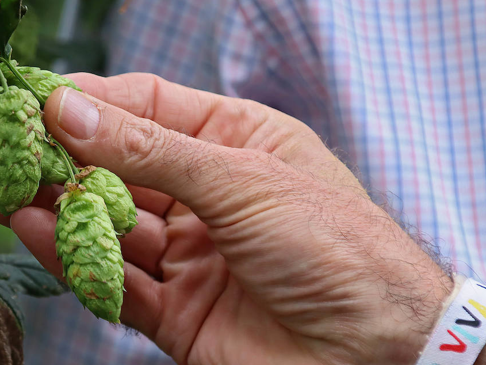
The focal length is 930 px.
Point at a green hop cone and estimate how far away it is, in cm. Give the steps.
Location: (90, 253)
Edges: (71, 183), (108, 320)
Size in pixels = √((108 − 71)² + (320 − 183)²) = 142 px
Real size ≈ 4.2 cm
Distance = focal length × real size ÷ size in pixels = 930 × 4.2 ÷ 142 = 27.5 cm
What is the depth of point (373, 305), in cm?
35.6
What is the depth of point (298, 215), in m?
0.351
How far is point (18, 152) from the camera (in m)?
0.278
